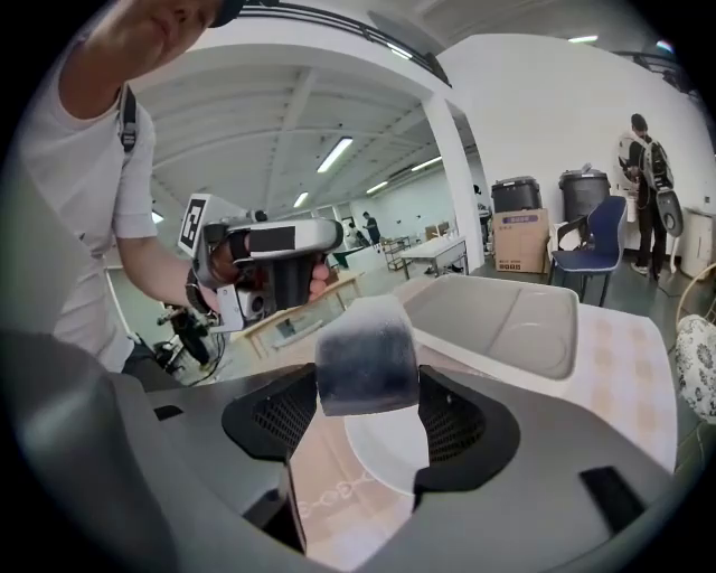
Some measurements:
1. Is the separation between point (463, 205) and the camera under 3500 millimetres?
Yes.
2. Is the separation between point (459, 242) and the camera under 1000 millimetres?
No.
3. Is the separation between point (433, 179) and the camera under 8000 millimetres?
Yes.
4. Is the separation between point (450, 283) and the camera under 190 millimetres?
No.
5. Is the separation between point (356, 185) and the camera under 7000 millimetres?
Yes.
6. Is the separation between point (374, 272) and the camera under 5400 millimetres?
Yes.
